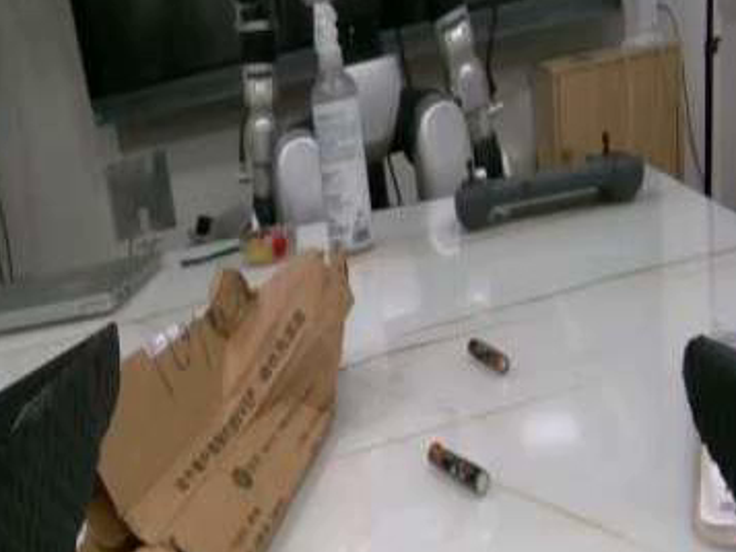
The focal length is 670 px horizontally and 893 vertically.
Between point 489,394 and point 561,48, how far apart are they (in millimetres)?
1997

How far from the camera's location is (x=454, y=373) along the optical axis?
0.465m

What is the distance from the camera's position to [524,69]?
7.445 feet

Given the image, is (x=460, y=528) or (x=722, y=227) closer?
(x=460, y=528)

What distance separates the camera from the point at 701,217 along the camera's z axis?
658 millimetres

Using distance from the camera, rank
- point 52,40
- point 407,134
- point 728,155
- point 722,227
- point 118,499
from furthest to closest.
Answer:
point 52,40 → point 728,155 → point 407,134 → point 722,227 → point 118,499

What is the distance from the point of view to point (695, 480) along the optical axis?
323 millimetres

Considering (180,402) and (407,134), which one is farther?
(407,134)

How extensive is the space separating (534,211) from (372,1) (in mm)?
391

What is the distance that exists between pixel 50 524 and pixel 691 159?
2211 millimetres

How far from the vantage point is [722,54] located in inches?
72.97

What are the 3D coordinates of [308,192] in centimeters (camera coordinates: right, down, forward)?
(-9.1, -9.1, 98.4)

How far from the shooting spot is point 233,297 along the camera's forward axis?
1.360ft

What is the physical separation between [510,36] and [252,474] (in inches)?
79.10

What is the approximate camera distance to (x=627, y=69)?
2.005m

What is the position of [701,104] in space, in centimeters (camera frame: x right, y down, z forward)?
(96.5, -37.1, 200.1)

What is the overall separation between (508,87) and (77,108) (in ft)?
5.145

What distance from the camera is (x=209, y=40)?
2261mm

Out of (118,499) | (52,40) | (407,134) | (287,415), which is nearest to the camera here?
(118,499)

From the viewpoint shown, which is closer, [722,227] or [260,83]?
[722,227]

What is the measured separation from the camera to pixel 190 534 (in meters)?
0.299

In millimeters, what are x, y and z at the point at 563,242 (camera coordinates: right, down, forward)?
(192, -24, 671)

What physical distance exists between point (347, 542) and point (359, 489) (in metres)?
0.040
